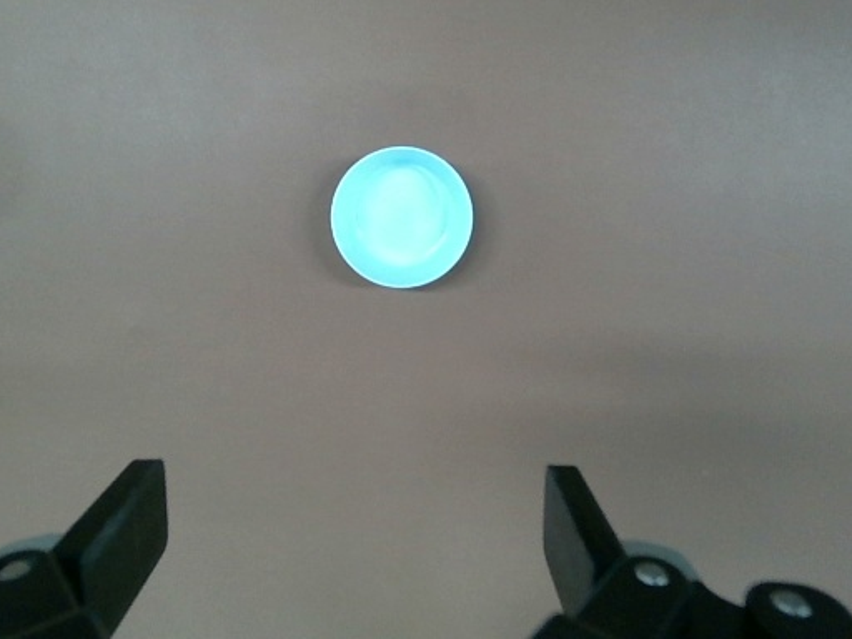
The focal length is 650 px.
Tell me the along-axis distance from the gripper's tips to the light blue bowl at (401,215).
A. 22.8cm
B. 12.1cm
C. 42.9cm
C.
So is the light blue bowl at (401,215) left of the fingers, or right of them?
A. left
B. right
B.
